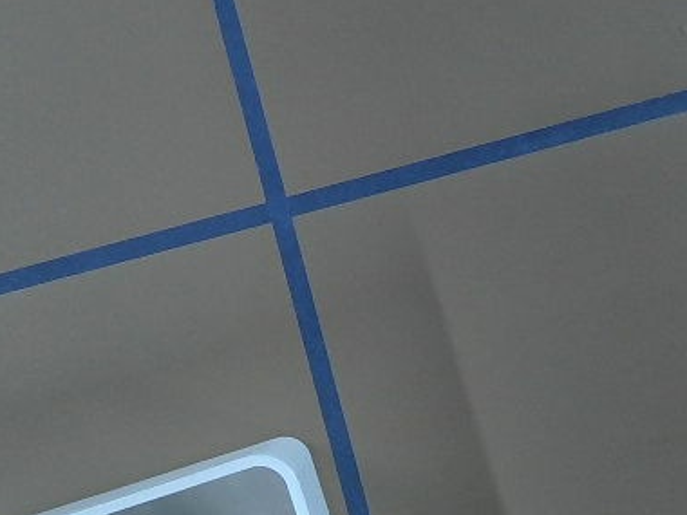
Input: Quick check: how far is the spot at pixel (279, 170) from the spot at pixel (279, 123)? Give it in cm.
Output: roughly 2.2 cm
Input: depth of the spot at pixel (279, 123)
Give it in cm.
Output: roughly 40.5 cm
Input: The spot at pixel (196, 394) — depth? Give it in cm.
Output: roughly 40.0 cm
Input: Find the depth of the spot at pixel (199, 261). Give it in cm.
Output: roughly 40.4 cm
